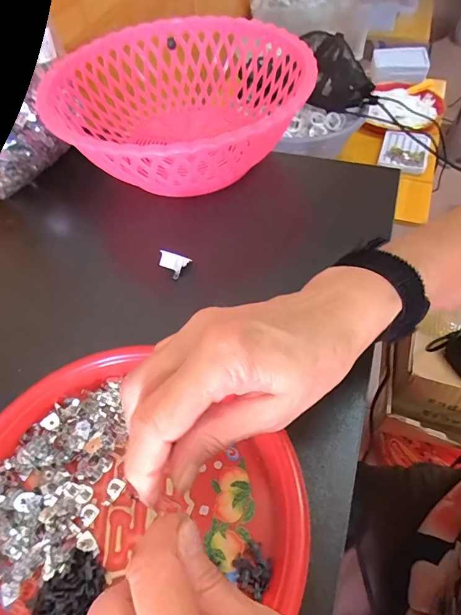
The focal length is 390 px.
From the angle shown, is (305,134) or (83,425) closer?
(83,425)

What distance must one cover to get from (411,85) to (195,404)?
1260 mm

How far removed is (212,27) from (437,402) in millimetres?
638

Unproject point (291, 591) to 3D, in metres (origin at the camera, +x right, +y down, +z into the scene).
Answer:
(0.037, 0.172, 0.236)

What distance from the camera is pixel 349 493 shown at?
28.6 cm

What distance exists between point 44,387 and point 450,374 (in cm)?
54.0

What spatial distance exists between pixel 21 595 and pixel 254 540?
15.5cm

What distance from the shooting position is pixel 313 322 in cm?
19.3

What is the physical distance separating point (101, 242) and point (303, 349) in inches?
17.86

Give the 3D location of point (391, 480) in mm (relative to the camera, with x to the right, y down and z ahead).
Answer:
(180, 194, 439)

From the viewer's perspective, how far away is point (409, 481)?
43.8 centimetres

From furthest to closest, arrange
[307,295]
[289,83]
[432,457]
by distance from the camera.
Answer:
[432,457], [289,83], [307,295]

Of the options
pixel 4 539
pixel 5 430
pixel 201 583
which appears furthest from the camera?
pixel 5 430

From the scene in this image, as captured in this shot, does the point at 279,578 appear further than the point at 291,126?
No

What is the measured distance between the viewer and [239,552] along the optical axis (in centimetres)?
25.9

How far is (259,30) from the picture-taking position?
0.506m

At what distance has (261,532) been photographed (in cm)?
26.5

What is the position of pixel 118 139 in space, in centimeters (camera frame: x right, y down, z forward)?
(-15.3, -22.9, 53.2)

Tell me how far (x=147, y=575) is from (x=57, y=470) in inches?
6.86

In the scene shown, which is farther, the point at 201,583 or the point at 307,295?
the point at 307,295

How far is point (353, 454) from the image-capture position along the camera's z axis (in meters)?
0.299

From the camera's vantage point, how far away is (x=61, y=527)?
26.4 centimetres

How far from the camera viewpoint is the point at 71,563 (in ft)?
0.840
